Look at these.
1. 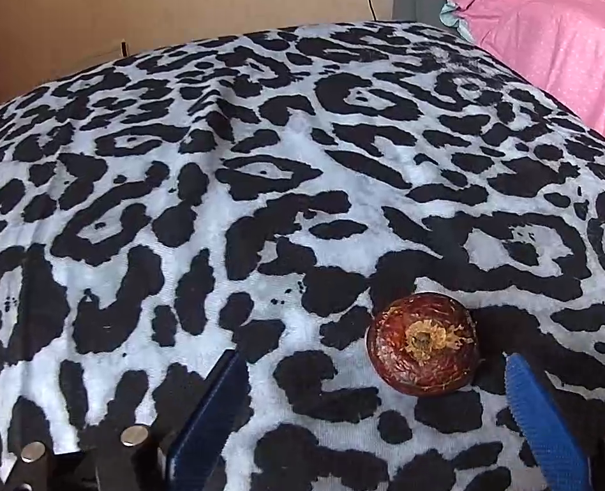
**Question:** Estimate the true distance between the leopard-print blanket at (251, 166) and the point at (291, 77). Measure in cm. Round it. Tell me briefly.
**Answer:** The distance is about 13 cm.

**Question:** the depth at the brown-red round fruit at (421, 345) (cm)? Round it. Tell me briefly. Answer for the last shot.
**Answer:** Its depth is about 13 cm.

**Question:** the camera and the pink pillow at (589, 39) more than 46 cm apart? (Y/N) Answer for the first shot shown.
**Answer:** Y.

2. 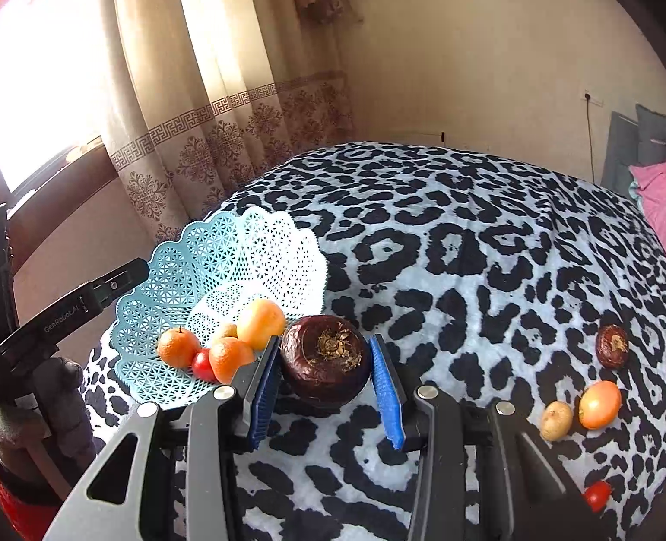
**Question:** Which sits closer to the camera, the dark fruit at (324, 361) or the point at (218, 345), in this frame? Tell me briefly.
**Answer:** the dark fruit at (324, 361)

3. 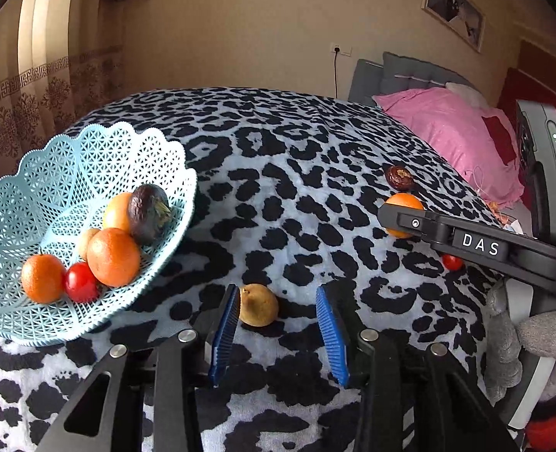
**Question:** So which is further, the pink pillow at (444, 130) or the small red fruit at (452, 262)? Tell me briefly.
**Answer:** It's the pink pillow.

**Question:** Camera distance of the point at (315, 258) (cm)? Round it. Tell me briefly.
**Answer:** Approximately 19 cm.

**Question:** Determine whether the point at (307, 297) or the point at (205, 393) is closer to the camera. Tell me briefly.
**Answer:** The point at (205, 393) is closer to the camera.

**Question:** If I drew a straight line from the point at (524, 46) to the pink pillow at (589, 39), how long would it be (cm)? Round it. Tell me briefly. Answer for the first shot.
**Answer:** I get 24 cm.

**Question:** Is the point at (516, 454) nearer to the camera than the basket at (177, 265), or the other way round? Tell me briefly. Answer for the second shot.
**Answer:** Closer: the point at (516, 454)

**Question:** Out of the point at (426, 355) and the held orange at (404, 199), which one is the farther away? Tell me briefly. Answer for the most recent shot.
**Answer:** The held orange at (404, 199) is deeper.

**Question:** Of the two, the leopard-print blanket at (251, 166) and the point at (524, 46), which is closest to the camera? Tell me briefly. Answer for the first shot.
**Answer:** The closer one is the leopard-print blanket at (251, 166).

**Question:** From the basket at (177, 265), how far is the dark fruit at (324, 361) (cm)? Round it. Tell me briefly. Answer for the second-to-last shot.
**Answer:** My estimate is 24 cm.

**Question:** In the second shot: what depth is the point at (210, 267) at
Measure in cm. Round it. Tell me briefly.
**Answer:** 28 cm, roughly.

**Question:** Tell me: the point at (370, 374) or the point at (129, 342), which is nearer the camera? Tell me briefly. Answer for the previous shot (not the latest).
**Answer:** The point at (370, 374) is closest.

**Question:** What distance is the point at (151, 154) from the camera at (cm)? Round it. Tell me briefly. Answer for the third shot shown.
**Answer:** Roughly 19 cm from the viewpoint.

